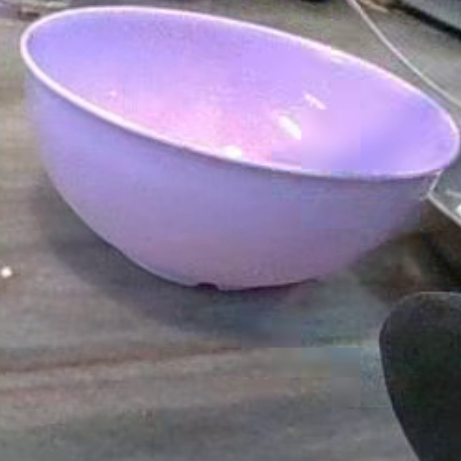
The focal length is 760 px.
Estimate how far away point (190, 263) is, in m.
0.227
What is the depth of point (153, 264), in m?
0.239
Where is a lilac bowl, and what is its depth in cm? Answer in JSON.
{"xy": [183, 155], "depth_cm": 19.1}
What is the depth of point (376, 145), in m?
0.277
